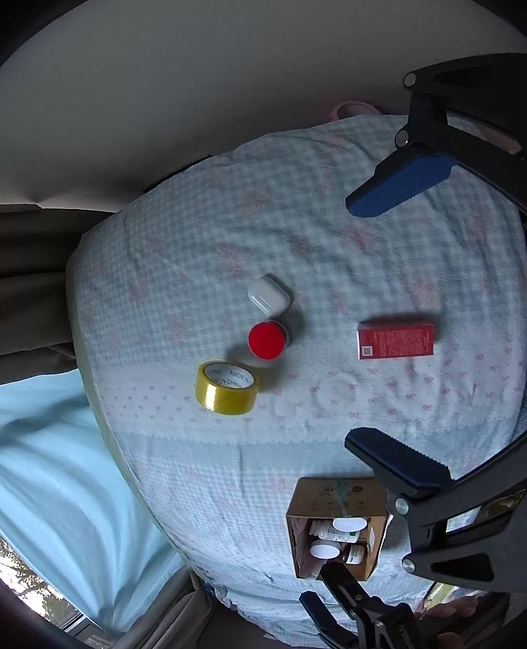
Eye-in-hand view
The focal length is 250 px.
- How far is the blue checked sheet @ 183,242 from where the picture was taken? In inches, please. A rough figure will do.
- 15 inches
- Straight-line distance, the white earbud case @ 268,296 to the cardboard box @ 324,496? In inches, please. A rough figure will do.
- 14 inches
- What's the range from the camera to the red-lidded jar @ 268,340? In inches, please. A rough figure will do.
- 13 inches
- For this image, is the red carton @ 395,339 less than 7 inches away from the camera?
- No
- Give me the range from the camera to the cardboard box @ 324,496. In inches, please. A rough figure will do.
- 14 inches
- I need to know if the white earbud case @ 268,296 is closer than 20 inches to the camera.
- Yes
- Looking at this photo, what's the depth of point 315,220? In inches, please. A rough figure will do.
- 13 inches
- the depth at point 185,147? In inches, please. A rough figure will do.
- 18 inches
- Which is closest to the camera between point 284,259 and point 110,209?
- Point 284,259
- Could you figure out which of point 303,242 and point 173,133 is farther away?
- Point 173,133
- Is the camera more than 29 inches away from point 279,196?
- No
